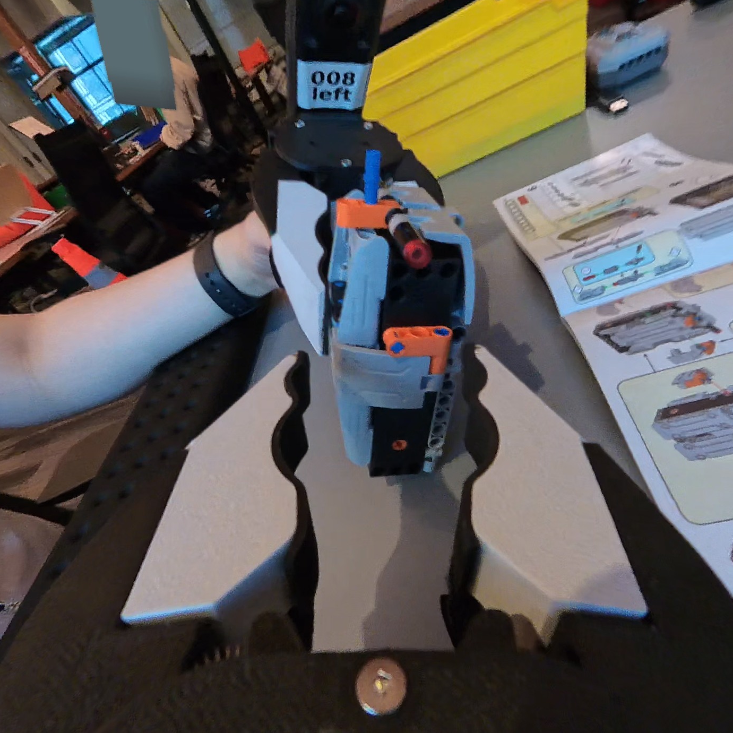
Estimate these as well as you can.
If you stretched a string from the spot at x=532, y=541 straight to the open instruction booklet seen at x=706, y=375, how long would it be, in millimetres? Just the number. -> 152
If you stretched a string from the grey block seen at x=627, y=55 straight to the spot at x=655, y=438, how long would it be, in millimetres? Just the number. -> 416
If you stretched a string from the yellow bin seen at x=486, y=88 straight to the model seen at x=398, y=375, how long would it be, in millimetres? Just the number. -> 384
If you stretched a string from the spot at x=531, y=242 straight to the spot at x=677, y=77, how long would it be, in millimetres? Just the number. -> 270
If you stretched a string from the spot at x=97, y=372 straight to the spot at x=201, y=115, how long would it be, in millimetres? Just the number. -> 3240
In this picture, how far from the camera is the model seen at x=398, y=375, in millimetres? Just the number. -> 142
